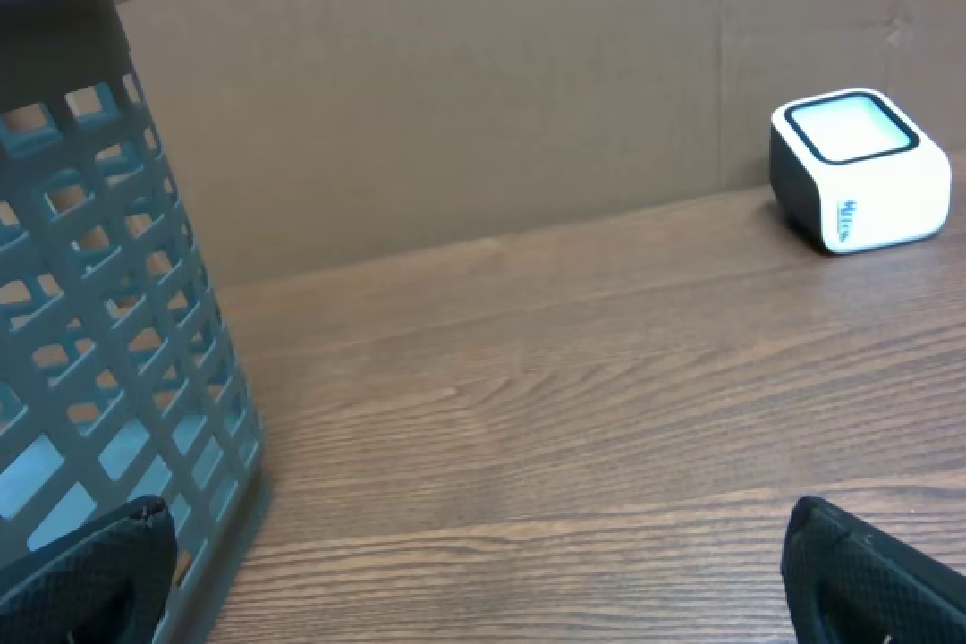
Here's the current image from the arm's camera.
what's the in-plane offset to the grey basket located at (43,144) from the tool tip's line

left by 15.4 centimetres / up by 3.9 centimetres

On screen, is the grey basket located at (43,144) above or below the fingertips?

above

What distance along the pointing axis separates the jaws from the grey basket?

around 14.5 centimetres

